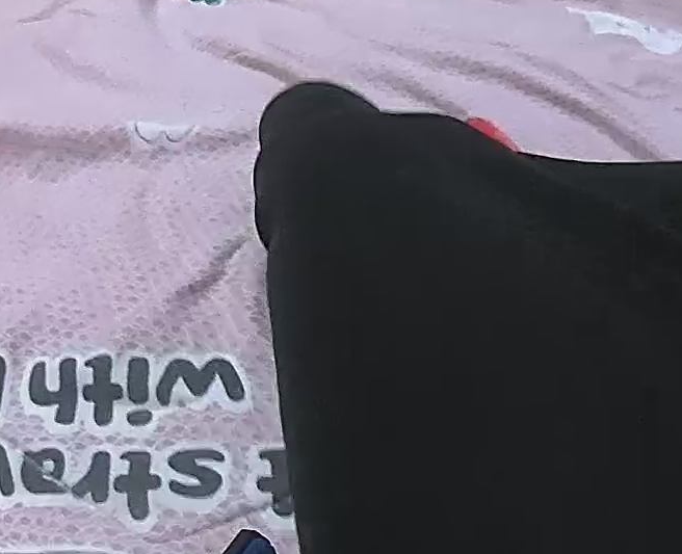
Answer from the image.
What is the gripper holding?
Nothing that can be clearly seen

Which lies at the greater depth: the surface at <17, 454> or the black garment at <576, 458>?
the surface at <17, 454>

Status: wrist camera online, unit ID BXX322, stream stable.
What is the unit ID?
BXX322

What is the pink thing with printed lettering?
It is a wrinkled fabric sheet or blanket.

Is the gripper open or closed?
Can't tell from this view

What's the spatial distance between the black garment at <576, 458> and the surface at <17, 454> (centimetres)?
15.5 centimetres

